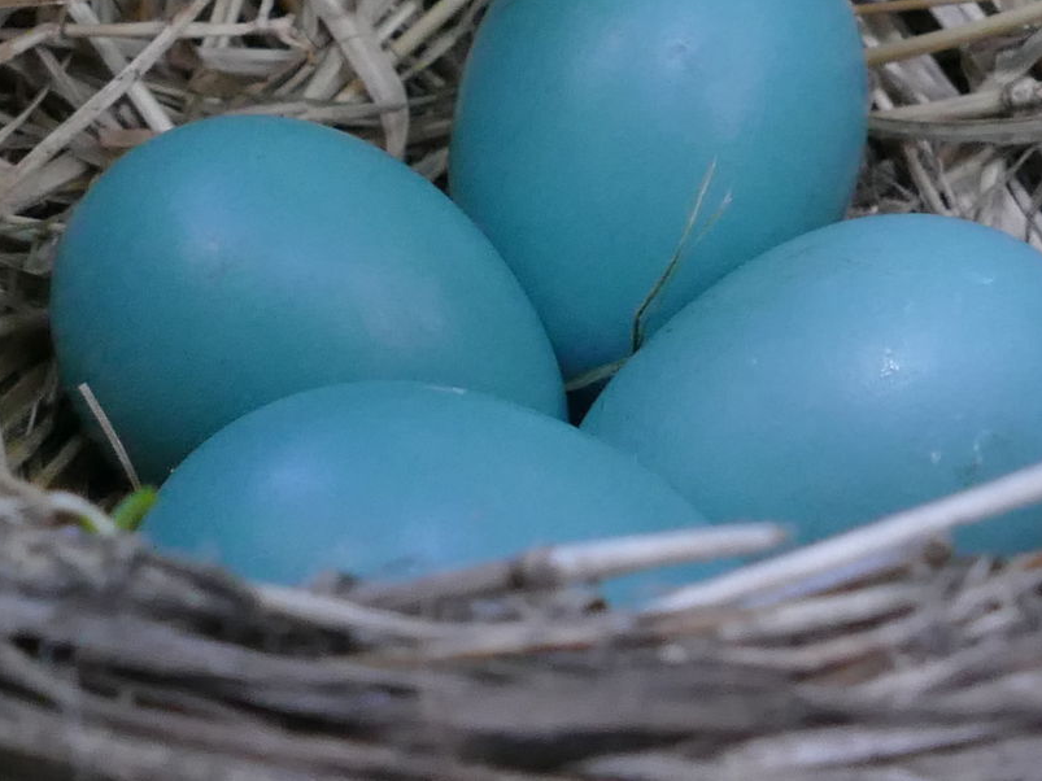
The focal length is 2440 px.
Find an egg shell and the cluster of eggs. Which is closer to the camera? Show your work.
Egg shell: pixel (405, 487), depth ≈ 12.0 cm
Cluster of eggs: pixel (575, 276), depth ≈ 14.9 cm
Comparison: 12.0 < 14.9
Closer to the camera: egg shell
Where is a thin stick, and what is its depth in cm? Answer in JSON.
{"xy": [903, 527], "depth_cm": 10.4}
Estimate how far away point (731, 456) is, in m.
0.131
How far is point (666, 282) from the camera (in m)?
0.148
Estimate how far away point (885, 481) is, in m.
0.129
